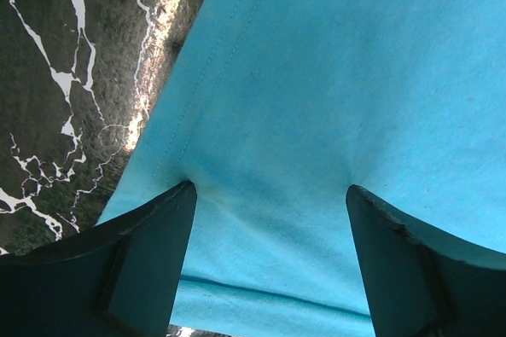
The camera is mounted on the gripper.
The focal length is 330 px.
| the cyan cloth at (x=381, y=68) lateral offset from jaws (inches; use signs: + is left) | -1.8 |
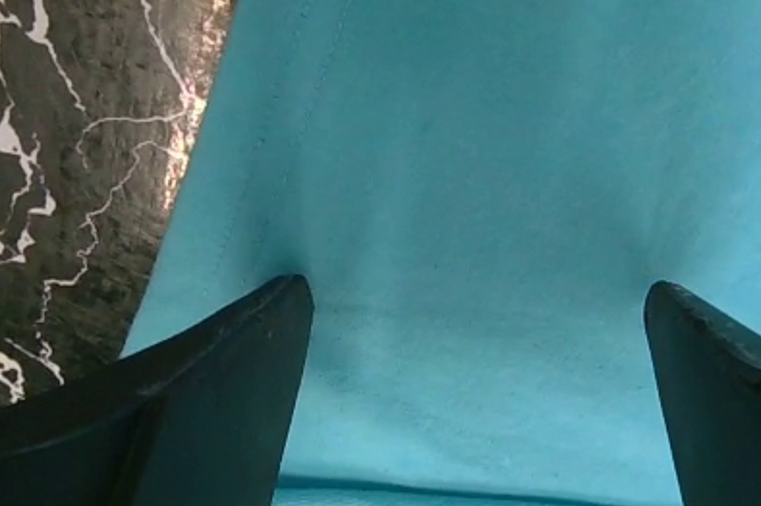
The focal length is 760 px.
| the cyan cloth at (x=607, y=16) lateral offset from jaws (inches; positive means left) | -0.9 |
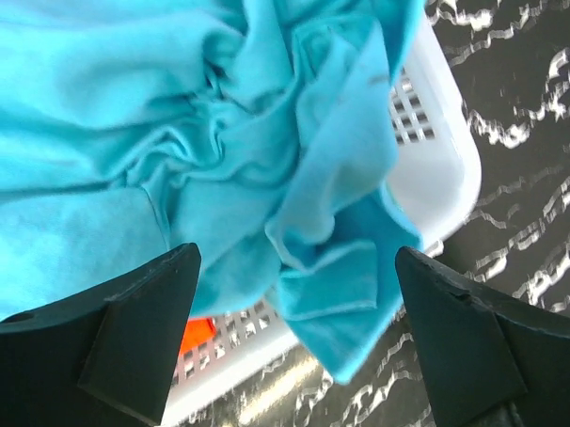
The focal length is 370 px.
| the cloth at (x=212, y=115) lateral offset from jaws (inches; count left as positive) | +1.6 |
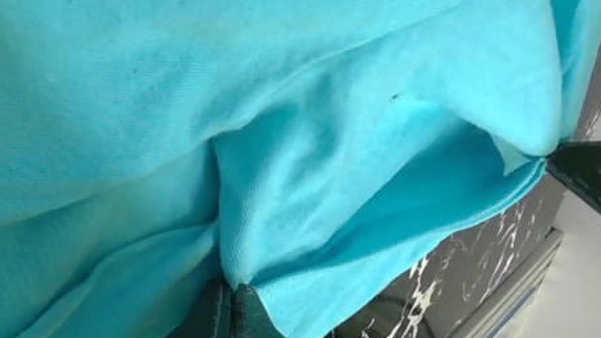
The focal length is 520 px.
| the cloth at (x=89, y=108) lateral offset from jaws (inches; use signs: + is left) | +1.0 |
